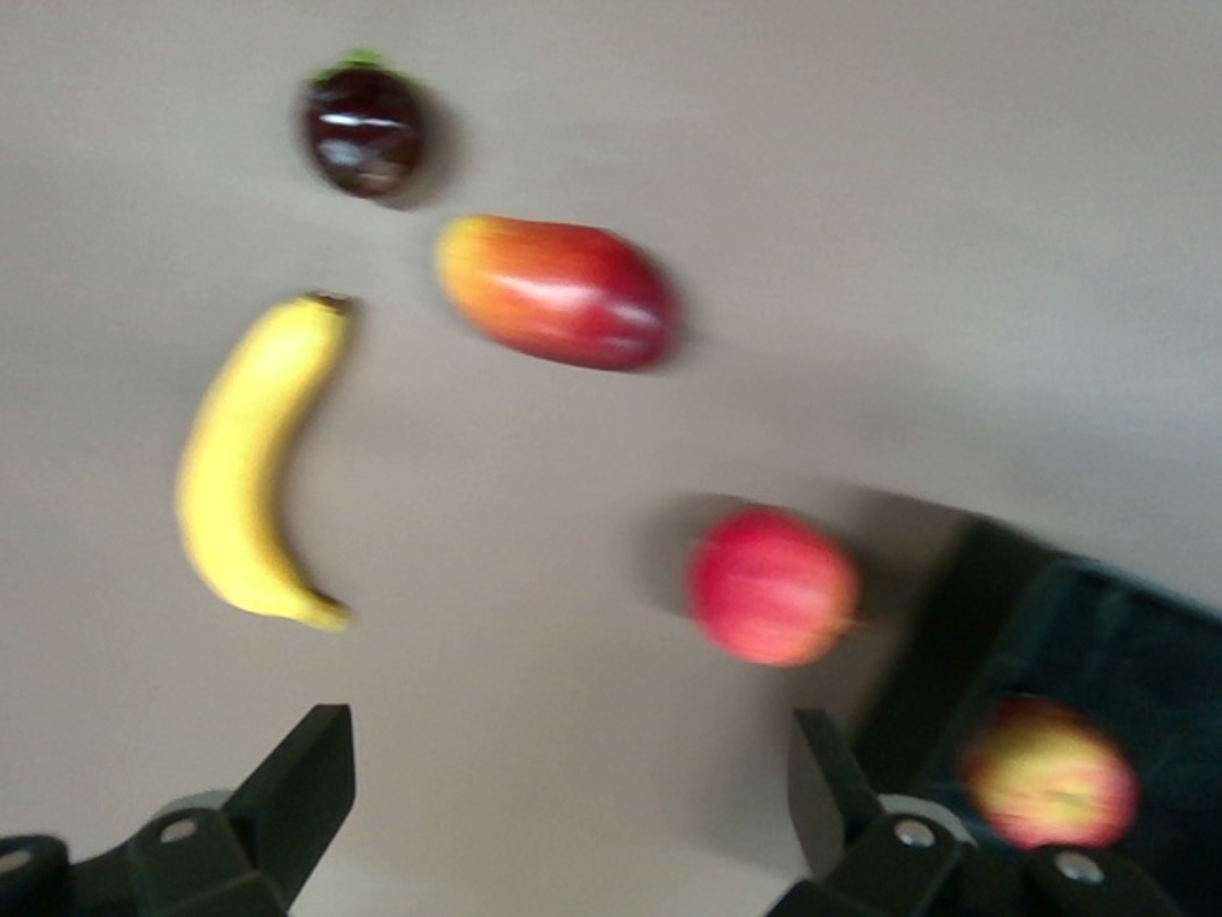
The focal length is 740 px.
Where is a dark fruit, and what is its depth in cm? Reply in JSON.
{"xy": [367, 128], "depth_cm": 33.5}
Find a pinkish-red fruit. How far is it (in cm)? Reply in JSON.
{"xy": [774, 587], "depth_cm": 35.1}
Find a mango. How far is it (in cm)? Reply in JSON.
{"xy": [558, 291], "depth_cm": 33.9}
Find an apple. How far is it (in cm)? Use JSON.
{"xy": [1049, 774], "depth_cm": 37.2}
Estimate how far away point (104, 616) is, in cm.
45.3
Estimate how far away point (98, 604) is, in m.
0.451
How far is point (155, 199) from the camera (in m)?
0.394
